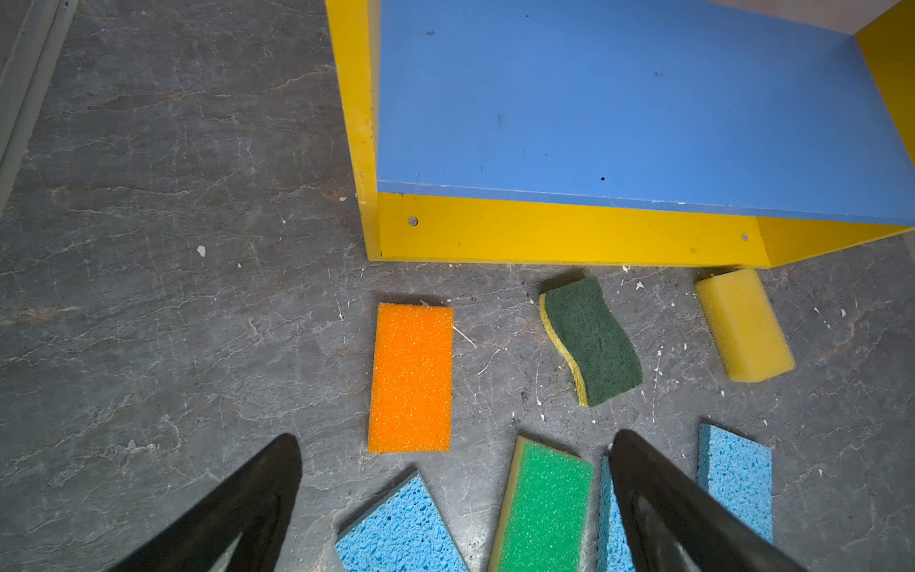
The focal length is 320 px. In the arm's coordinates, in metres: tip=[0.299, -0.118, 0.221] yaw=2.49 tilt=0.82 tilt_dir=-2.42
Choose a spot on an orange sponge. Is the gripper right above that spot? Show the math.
Orange sponge: at (411, 376)
Spot straight below the gripper: (411, 414)
Error right in the image: about -0.001 m
Error up in the image: about 0.028 m
Image right, in the arm's axes = (cos(yaw), sin(yaw)) = (cos(2.49), sin(2.49)) = (-0.795, 0.606)
Image up, in the arm's axes = (-sin(yaw), cos(yaw)) = (-0.606, -0.795)
Move = error right * image right + error up * image up = -0.001 * (-0.795, 0.606) + 0.028 * (-0.606, -0.795) = (-0.016, -0.023) m
New position = tip + move = (0.299, -0.118) + (-0.016, -0.023) = (0.283, -0.141) m
Length of the move = sqrt((-0.016)^2 + (-0.023)^2) = 0.028 m
Lined up (within 0.02 m)? 0.028 >= 0.02, so no
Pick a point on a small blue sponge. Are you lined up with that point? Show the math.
Small blue sponge: at (398, 537)
Spot straight below the gripper: (411, 414)
Error right in the image: about -0.006 m
Error up in the image: about -0.085 m
Image right, in the arm's axes = (cos(yaw), sin(yaw)) = (cos(2.49), sin(2.49)) = (-0.795, 0.606)
Image up, in the arm's axes = (-sin(yaw), cos(yaw)) = (-0.606, -0.795)
Move = error right * image right + error up * image up = -0.006 * (-0.795, 0.606) + (-0.085) * (-0.606, -0.795) = (0.056, 0.064) m
New position = tip + move = (0.299, -0.118) + (0.056, 0.064) = (0.355, -0.054) m
Length of the move = sqrt(0.056^2 + 0.064^2) = 0.085 m
Lined up (within 0.02 m)? 0.085 >= 0.02, so no
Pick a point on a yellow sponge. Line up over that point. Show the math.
Yellow sponge: at (748, 334)
Spot straight below the gripper: (411, 414)
Error right in the image: about 0.366 m
Error up in the image: about 0.069 m
Image right, in the arm's axes = (cos(yaw), sin(yaw)) = (cos(2.49), sin(2.49)) = (-0.795, 0.606)
Image up, in the arm's axes = (-sin(yaw), cos(yaw)) = (-0.606, -0.795)
Move = error right * image right + error up * image up = 0.366 * (-0.795, 0.606) + 0.069 * (-0.606, -0.795) = (-0.333, 0.167) m
New position = tip + move = (0.299, -0.118) + (-0.333, 0.167) = (-0.034, 0.049) m
Length of the move = sqrt((-0.333)^2 + 0.167^2) = 0.373 m
Lined up already (within 0.02 m)? 0.373 >= 0.02, so no
